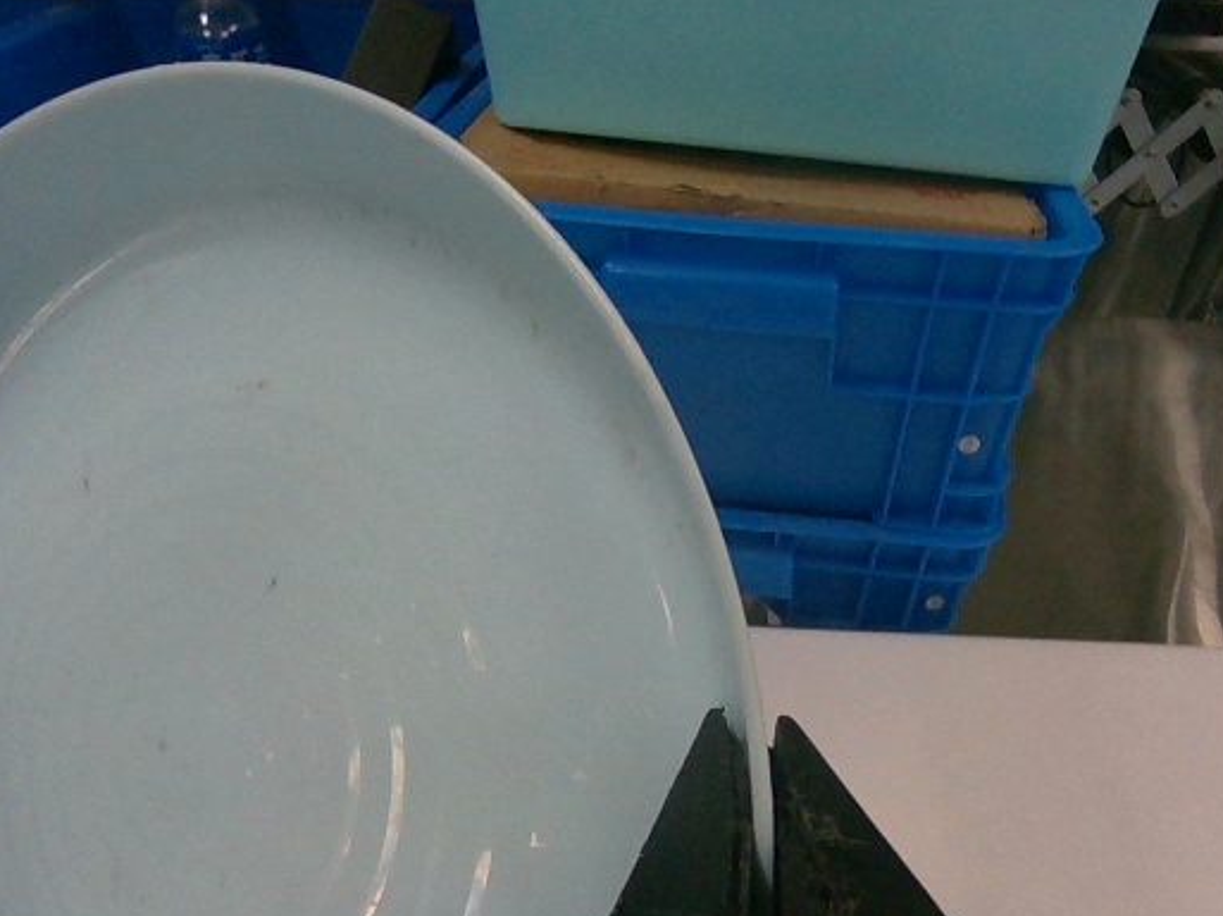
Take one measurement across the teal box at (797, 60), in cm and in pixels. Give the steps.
Physical size ≈ 29.6 cm
Endpoints: (489, 60), (1133, 60)
Apparent size = 1133 - 489 = 644 px
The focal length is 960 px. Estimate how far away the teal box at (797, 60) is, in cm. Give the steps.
Depth = focal length × physical size / apparent size = 960 × 29.6 / 644 = 44.1 cm
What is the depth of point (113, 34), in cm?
71.9
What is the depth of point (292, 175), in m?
0.124
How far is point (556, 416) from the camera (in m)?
0.113
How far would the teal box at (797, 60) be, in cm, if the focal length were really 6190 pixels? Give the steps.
Depth = focal length × physical size / apparent size = 6190 × 29.6 / 644 = 284.5 cm
